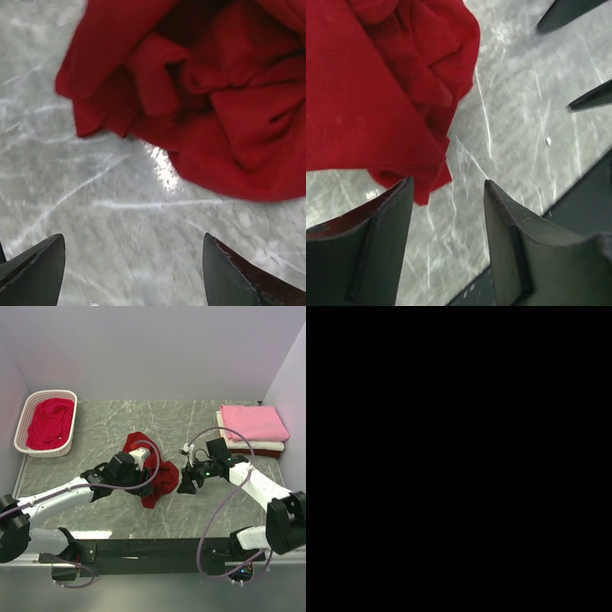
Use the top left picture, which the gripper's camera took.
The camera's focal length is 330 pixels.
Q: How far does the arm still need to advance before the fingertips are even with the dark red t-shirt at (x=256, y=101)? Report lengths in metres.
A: 0.079 metres
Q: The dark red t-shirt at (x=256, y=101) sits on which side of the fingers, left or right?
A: right
